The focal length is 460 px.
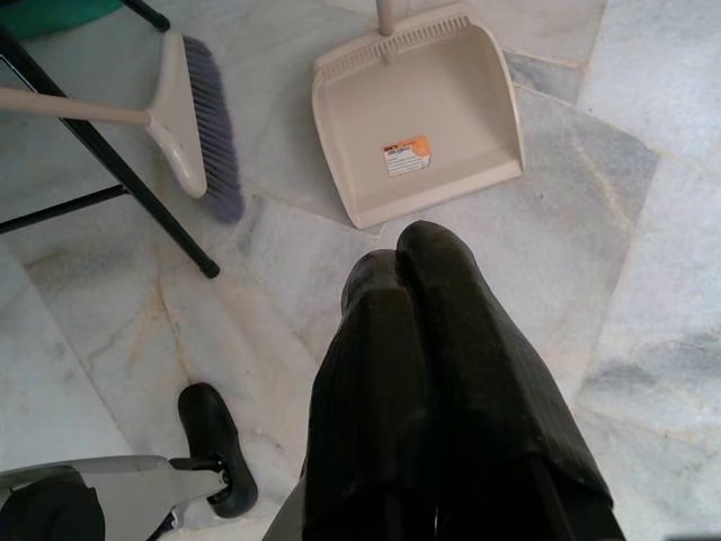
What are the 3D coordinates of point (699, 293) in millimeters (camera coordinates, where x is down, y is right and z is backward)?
(39, 452, -614)

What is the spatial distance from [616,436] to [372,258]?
665 millimetres

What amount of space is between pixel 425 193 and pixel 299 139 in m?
0.214

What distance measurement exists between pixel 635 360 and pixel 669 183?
24.8 centimetres

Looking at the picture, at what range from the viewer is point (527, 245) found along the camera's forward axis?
2.120ft

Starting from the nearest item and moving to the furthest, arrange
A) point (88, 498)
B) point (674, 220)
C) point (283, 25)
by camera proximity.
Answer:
point (88, 498) < point (674, 220) < point (283, 25)

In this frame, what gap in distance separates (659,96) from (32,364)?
1.043 metres

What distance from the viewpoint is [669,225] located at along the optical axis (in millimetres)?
625

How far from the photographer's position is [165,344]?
0.706 m

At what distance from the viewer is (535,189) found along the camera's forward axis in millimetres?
650

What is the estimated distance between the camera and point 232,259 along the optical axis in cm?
70.2

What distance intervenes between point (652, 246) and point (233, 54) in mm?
695

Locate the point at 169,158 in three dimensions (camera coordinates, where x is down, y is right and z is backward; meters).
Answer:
(-0.138, -0.252, -0.590)

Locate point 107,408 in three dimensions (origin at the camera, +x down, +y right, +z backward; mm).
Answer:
(226, -403, -712)

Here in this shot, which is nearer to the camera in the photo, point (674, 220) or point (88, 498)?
point (88, 498)

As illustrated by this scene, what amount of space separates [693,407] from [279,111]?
721 millimetres

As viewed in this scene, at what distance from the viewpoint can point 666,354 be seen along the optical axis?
24.15 inches

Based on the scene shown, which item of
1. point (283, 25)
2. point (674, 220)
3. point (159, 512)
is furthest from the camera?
point (283, 25)

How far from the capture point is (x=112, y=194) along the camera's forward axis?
554 mm

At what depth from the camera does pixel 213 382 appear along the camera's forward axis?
69.0 centimetres

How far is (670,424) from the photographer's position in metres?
0.606

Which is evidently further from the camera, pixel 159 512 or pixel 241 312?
pixel 241 312

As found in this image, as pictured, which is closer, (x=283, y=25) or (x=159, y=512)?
(x=159, y=512)
